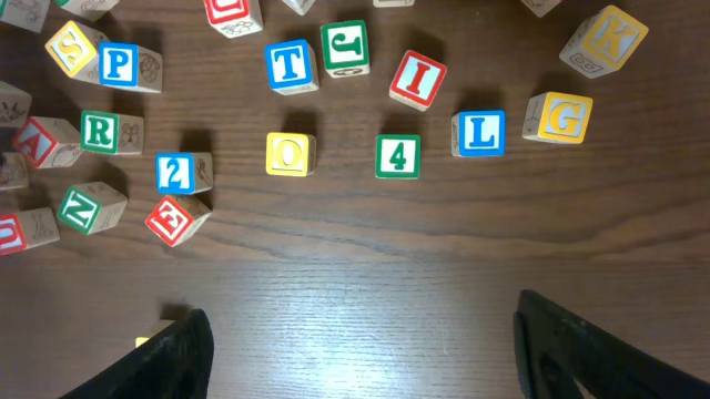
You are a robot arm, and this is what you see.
the cube at pixel (558, 112) left/right from fingers:
Right 13.6 cm.
the cube at pixel (558, 112) along-axis offset from the jaw tips:
16.8 cm.
the yellow block at pixel (290, 145) L/R of the jaws:
Left.
